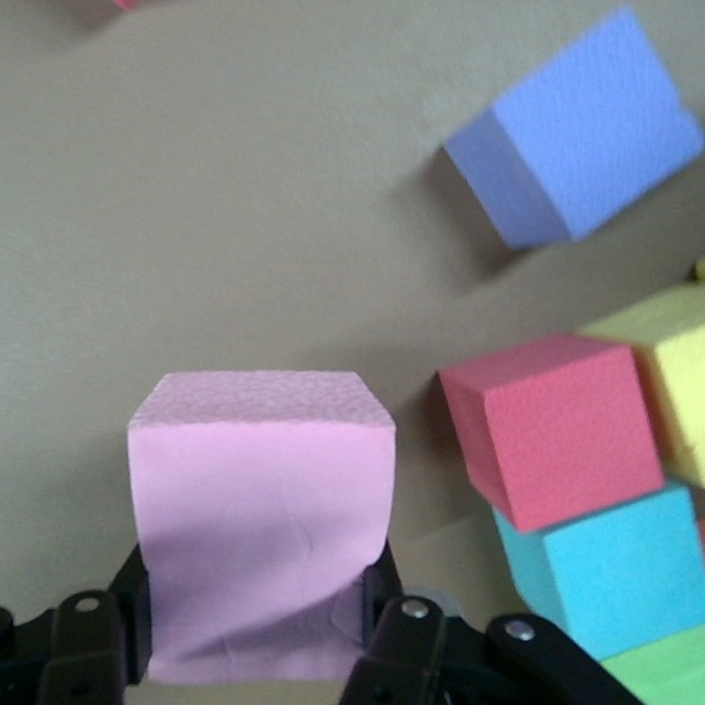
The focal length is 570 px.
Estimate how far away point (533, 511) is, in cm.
21.9
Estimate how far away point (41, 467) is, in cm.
27.0
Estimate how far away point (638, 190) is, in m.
0.21
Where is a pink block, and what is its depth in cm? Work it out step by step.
Pixel: (262, 470)
Opposite edges: (137, 527), (387, 527)
Size in pixels = 387 - 137 = 250 px
Actual size ≈ 5.6 cm
Depth = focal length * actual size / size in pixels = 570 * 5.6 / 250 = 12.8 cm
